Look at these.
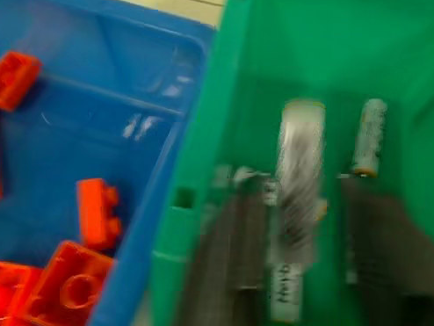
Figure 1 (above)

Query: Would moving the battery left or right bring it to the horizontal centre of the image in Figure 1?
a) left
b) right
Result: a
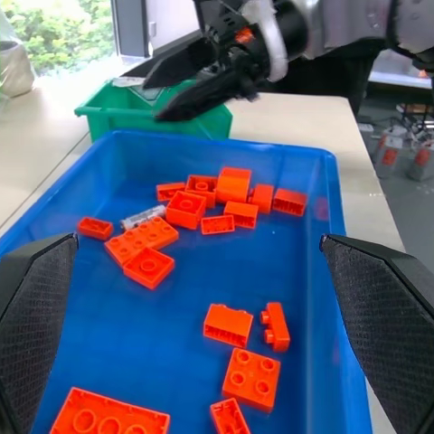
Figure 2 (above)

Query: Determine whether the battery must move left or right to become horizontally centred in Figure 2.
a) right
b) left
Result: a
